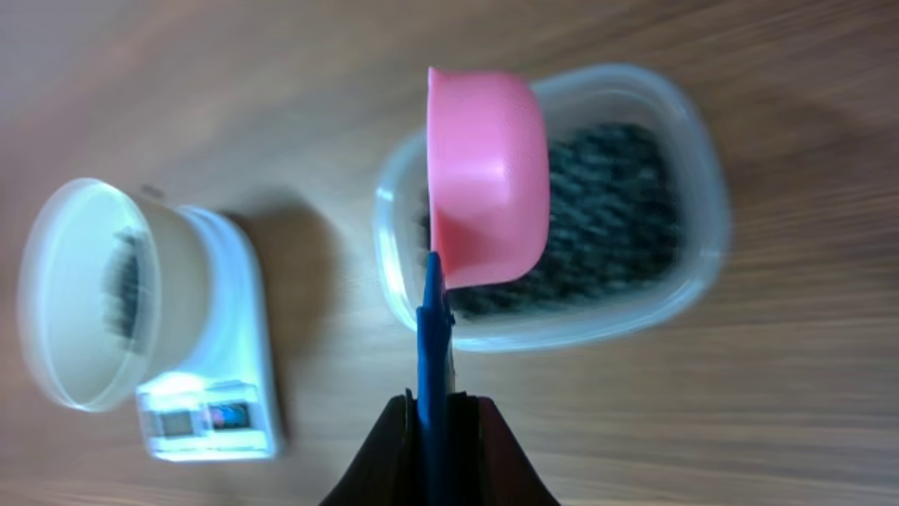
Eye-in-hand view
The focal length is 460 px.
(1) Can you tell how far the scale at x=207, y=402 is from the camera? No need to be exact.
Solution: About 0.39 m.
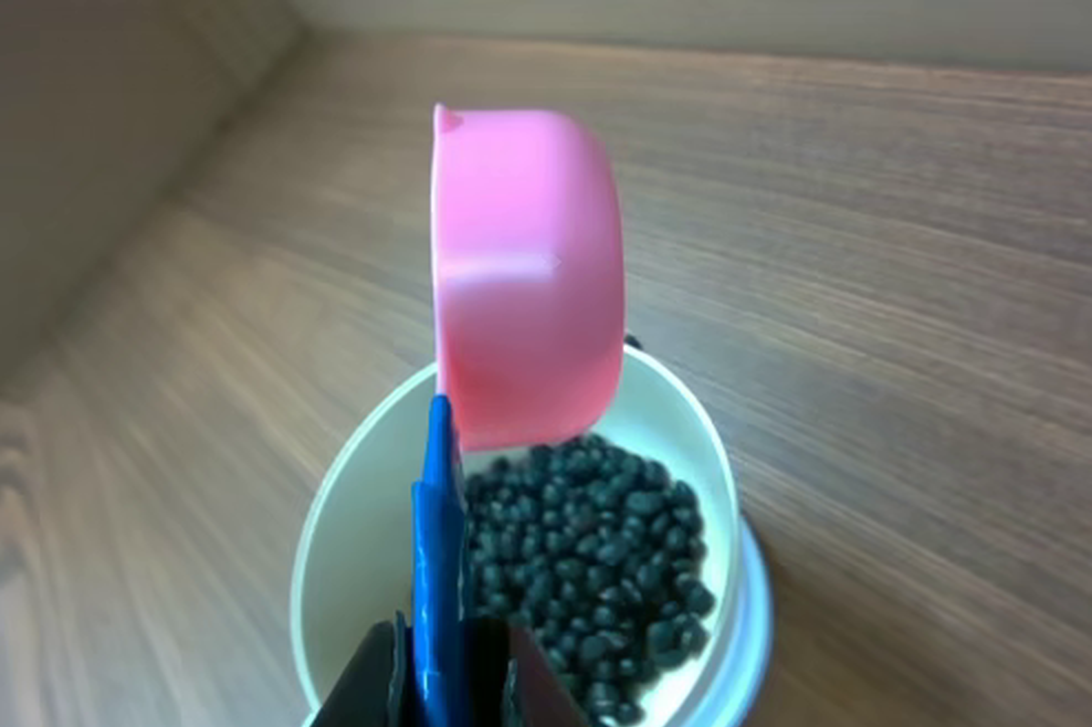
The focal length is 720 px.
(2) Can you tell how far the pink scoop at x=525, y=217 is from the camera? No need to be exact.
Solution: About 0.13 m.
